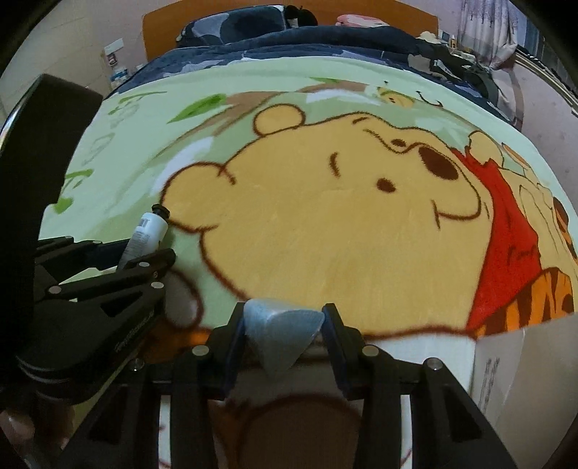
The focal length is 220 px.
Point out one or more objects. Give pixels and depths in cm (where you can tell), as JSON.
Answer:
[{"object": "blanket", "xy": [325, 235], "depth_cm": 15.8}, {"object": "white box", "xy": [506, 367]}]

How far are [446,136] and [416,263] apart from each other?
0.245 metres

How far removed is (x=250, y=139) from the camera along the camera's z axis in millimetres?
221

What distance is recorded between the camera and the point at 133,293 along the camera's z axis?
8.4 cm

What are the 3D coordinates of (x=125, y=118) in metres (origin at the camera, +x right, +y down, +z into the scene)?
(-0.342, -0.282, 0.323)

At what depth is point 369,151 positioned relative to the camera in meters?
0.201

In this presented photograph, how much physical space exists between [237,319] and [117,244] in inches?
4.65

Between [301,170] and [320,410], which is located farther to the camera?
[301,170]

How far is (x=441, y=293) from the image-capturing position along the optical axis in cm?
12.7

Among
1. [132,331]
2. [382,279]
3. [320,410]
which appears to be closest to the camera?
[132,331]

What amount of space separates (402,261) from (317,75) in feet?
1.287

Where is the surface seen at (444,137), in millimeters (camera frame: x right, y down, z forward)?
(230, -160, 227)

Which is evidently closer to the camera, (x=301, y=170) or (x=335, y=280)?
(x=335, y=280)

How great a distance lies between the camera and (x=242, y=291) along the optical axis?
144 mm

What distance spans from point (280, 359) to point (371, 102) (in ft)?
1.140

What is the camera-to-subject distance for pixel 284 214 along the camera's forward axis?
6.66 inches

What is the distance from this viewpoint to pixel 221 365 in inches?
2.79

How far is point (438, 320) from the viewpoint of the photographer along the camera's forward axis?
0.118 meters
